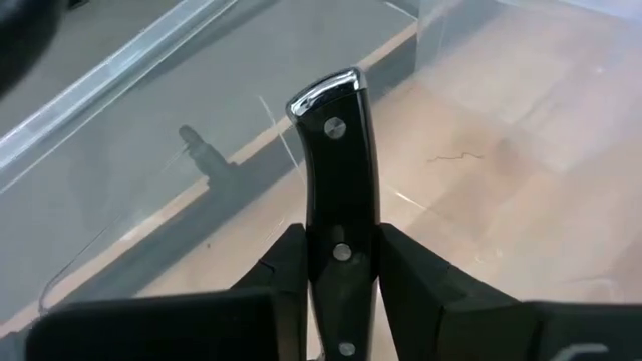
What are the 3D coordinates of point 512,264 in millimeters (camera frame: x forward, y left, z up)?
(209, -123, -52)

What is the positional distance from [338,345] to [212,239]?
159 millimetres

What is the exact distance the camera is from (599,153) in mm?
236

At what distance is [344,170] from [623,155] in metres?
0.25

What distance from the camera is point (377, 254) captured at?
10.0 cm

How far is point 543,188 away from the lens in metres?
0.23

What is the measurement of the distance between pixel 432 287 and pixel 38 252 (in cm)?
32.9

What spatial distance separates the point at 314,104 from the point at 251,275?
0.161 feet

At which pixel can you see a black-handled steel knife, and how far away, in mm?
[336, 171], 97 mm

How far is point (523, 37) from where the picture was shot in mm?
298

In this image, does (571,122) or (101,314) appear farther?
(571,122)

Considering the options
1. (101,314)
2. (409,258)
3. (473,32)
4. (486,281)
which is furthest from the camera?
(473,32)

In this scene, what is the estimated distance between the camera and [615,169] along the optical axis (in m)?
0.23

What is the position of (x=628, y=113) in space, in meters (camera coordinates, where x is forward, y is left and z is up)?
(0.248, -0.236, 0.054)

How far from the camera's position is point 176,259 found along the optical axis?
239mm

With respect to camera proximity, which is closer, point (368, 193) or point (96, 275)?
point (368, 193)

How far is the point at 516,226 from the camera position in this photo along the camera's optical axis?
8.66 inches

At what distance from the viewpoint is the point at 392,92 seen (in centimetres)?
28.6
